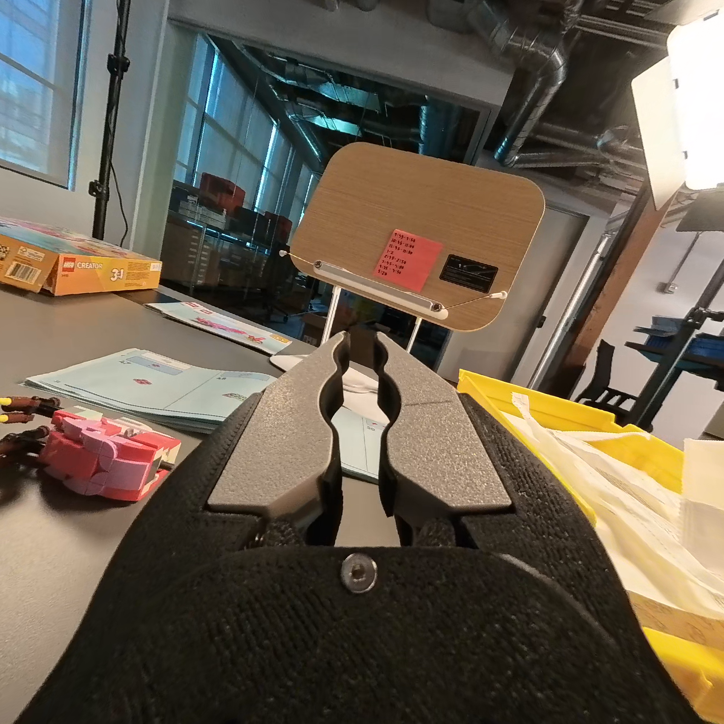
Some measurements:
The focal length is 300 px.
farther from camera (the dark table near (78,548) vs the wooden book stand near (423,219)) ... The wooden book stand
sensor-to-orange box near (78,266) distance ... 44.5 cm
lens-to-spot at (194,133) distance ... 371.3 cm
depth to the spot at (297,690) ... 3.9 cm
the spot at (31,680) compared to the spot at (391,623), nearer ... The spot at (391,623)
